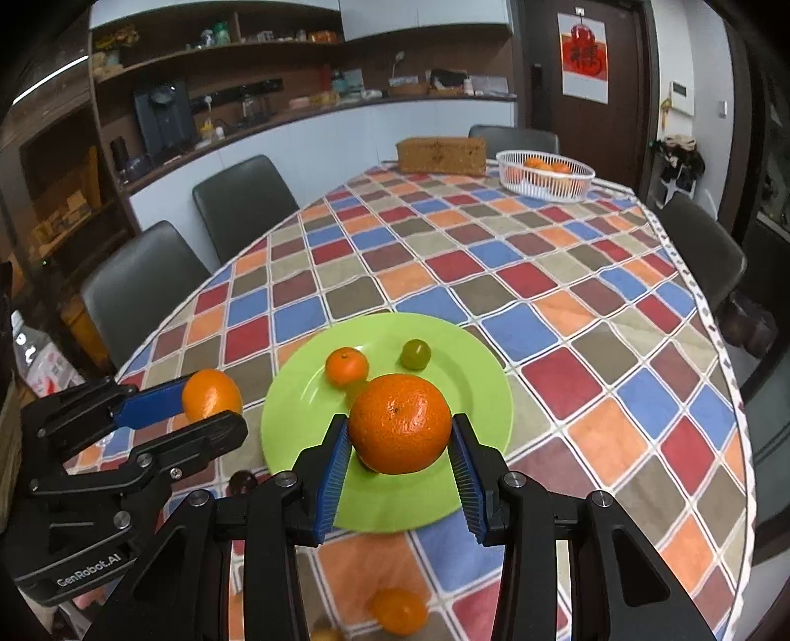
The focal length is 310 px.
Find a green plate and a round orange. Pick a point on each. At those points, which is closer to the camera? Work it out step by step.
Green plate: pixel (300, 406), depth ≈ 26.9 cm
Round orange: pixel (399, 419), depth ≈ 10.3 cm
Depths: 10.3 < 26.9
Closer to the camera: round orange
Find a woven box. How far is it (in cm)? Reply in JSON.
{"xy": [418, 154], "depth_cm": 75.5}
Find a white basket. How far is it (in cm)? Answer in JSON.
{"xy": [536, 183], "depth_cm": 60.1}
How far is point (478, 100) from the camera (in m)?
1.302
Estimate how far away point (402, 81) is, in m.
1.488
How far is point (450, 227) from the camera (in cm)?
51.0
